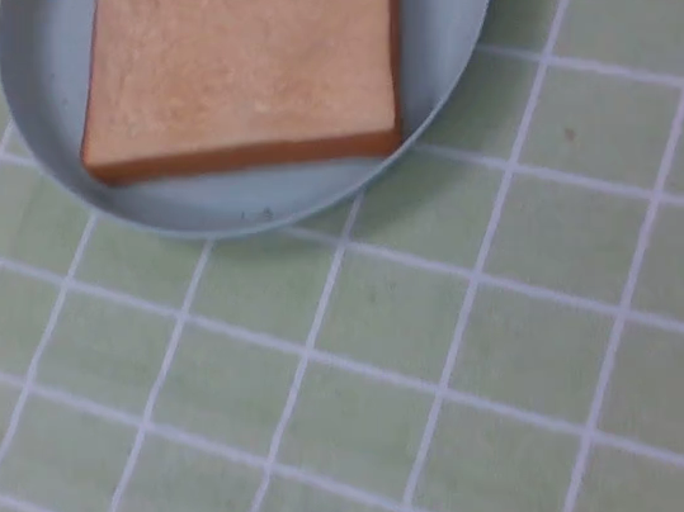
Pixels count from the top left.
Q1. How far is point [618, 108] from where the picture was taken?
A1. 39.5 centimeters.

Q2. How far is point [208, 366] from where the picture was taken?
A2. 39.4 centimeters.

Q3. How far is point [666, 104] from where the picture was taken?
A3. 39.2 centimeters.

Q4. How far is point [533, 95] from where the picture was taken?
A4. 40.3 centimeters.

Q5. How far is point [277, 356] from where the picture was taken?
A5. 39.0 centimeters.

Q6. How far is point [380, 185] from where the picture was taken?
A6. 40.4 centimeters.

